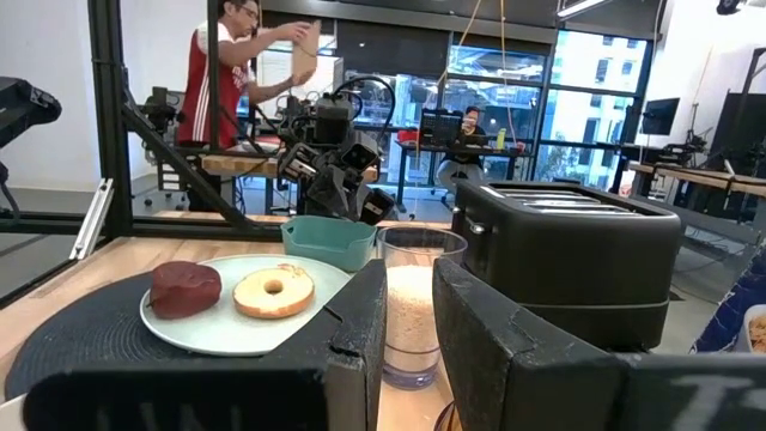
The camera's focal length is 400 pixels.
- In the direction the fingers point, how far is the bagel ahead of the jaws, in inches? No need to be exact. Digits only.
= 14
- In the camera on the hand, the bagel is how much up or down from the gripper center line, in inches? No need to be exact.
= down by 9
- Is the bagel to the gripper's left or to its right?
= left
